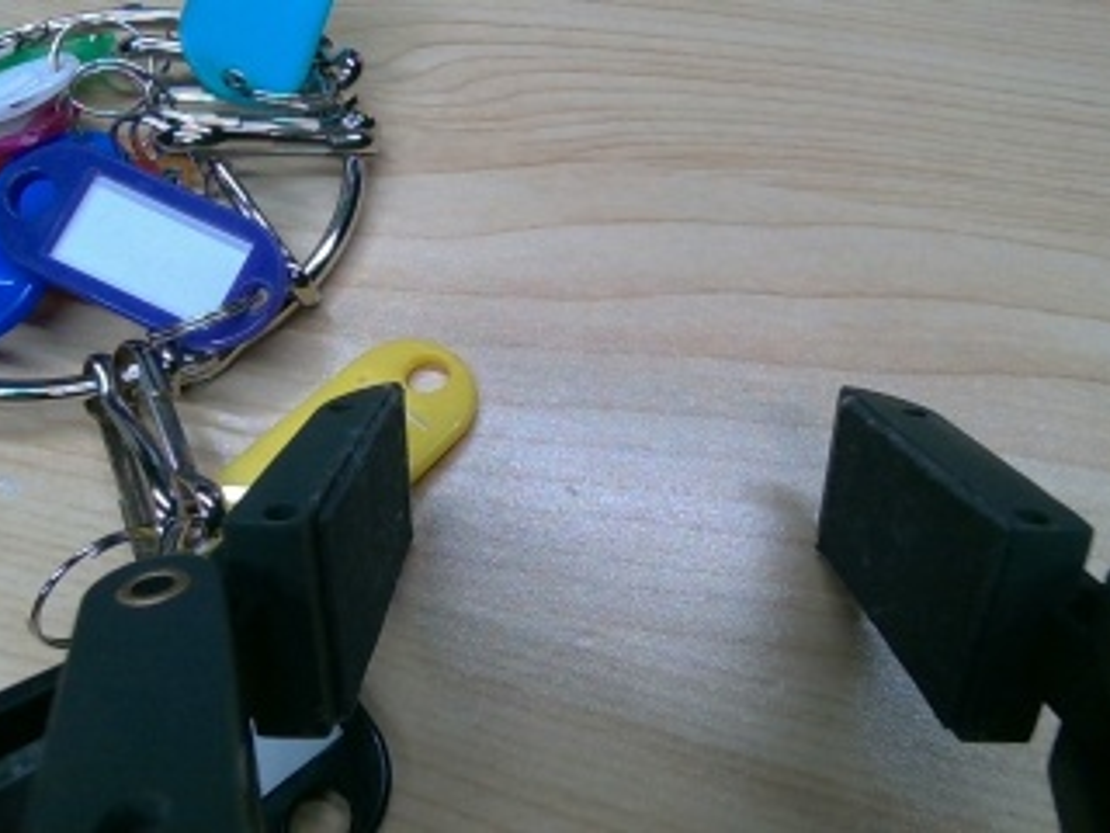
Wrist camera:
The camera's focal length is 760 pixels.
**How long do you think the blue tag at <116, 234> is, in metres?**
Around 0.048 m.

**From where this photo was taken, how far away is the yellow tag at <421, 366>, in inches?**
Around 4.7 in.

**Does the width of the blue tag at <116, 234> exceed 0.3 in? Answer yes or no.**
Yes.

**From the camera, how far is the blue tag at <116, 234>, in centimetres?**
Around 11.4 cm.

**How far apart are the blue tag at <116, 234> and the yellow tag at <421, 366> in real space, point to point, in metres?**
Around 0.050 m.

